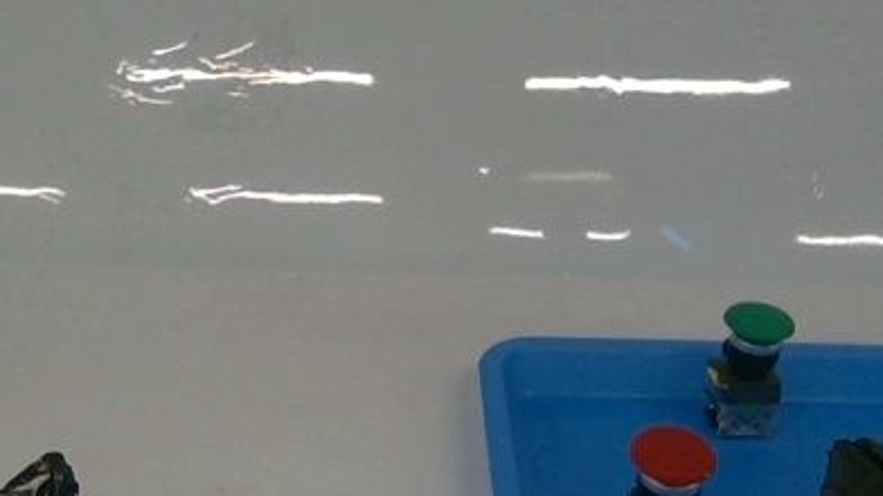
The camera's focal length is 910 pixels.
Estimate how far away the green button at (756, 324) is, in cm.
50.9
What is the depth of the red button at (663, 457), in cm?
40.2
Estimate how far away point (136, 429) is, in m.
0.552
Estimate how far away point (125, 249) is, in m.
0.735
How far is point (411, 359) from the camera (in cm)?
61.5
